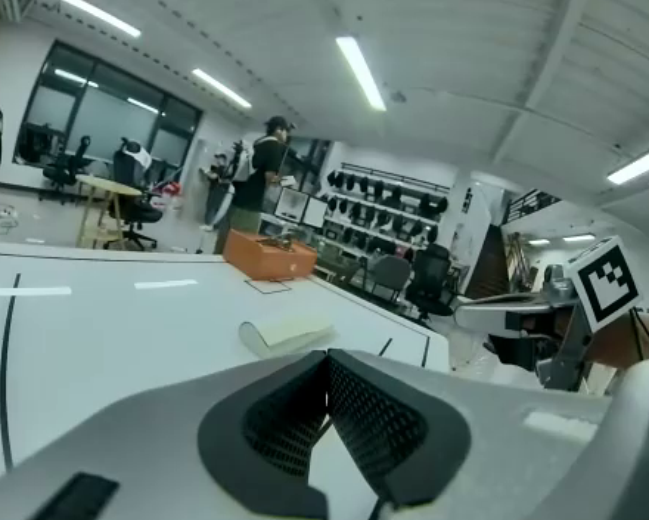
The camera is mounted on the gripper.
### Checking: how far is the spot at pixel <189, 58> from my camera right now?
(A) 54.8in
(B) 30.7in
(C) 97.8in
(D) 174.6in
(C)

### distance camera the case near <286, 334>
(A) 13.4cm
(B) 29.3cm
(B)

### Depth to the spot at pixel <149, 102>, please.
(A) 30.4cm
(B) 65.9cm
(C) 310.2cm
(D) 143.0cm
(C)

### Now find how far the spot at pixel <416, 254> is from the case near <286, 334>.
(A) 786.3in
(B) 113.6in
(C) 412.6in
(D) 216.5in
(B)

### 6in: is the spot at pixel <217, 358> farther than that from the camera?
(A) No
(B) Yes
(B)

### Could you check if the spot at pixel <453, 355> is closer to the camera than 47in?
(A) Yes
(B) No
(B)

